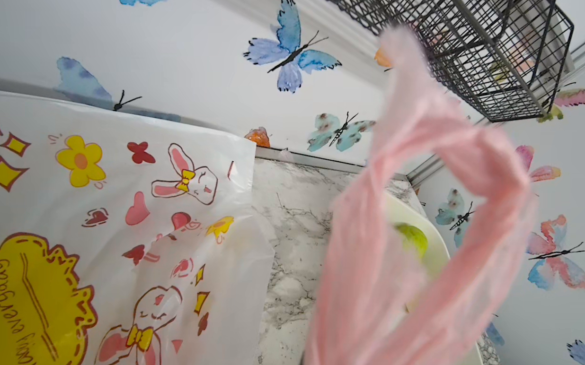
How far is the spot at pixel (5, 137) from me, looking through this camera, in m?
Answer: 0.246 metres.
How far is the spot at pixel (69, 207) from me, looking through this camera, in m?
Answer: 0.246 metres.
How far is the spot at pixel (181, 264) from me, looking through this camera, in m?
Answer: 0.248 metres.
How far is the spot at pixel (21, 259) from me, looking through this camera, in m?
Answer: 0.208 metres.
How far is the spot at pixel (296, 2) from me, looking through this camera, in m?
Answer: 0.350 metres.
